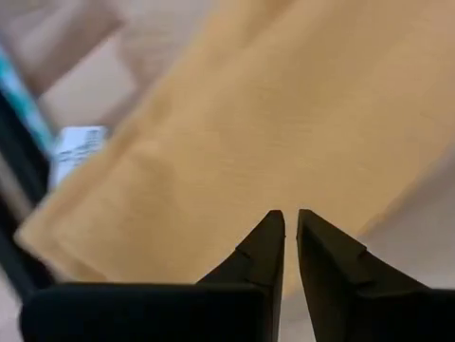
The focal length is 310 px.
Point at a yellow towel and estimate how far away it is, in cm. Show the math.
Position in the image: (269, 123)
Endpoints: (203, 28), (375, 220)
Size in pixels = sqrt((375 - 203)^2 + (220 - 28)^2) = 258 px
True size: about 17.4 cm
Distance from the camera = focal length * true size / size in pixels = 310 * 17.4 / 258 = 20.9 cm
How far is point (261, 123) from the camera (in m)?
0.206
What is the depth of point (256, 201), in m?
0.208
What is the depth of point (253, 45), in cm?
20.7
